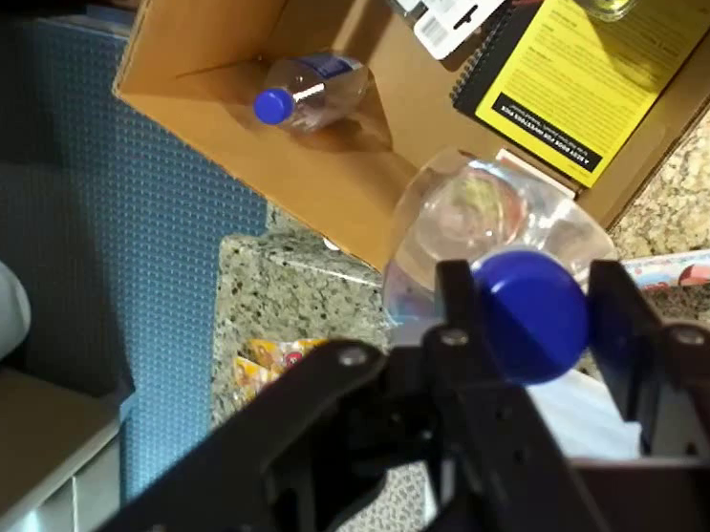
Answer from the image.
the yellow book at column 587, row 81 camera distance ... 0.649 m
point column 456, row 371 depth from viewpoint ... 0.118 m
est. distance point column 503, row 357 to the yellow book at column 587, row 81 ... 0.558 m
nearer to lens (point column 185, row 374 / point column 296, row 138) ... point column 296, row 138
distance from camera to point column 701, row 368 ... 0.116 m
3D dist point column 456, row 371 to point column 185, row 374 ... 2.167 m
